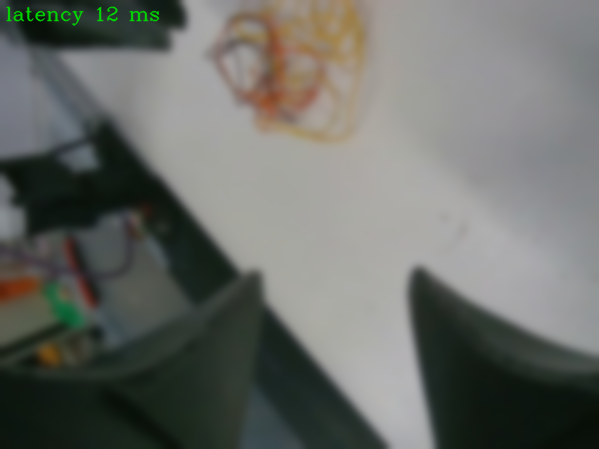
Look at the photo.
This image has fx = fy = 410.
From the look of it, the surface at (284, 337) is 47 cm from the camera.
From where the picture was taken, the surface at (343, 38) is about 30 cm away.
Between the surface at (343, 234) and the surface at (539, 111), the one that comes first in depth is the surface at (539, 111).
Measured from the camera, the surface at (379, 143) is 31 cm away.
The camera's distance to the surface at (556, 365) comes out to 6 cm.
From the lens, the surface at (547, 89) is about 22 cm away.
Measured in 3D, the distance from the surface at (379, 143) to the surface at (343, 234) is 9 cm.
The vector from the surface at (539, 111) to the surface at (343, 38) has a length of 15 cm.
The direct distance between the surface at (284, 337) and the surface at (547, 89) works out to 36 cm.
